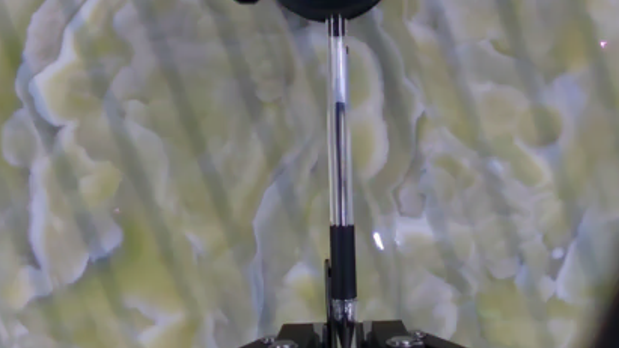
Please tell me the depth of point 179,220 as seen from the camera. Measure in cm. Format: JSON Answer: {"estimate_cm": 41.7}
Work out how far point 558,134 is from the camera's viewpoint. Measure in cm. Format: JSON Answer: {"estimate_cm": 40.0}
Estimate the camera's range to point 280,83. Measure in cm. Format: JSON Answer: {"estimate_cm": 40.3}
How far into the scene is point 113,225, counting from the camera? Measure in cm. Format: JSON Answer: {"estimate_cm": 41.8}
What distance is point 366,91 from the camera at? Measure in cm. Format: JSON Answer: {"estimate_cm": 40.2}
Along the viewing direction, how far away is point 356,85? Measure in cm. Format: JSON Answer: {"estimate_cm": 40.2}
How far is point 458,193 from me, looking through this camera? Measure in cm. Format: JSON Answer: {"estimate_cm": 40.8}
